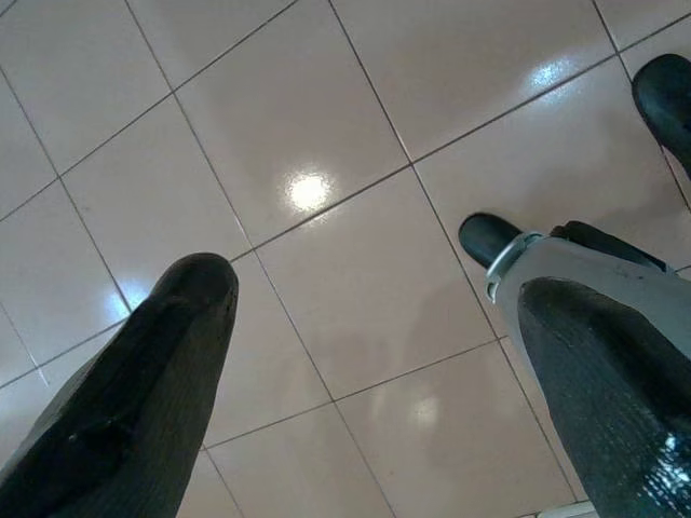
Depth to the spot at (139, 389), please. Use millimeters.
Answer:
about 60 millimeters
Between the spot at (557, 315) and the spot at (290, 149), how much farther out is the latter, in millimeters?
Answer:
about 597 millimeters
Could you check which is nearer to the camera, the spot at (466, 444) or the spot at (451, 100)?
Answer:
the spot at (451, 100)
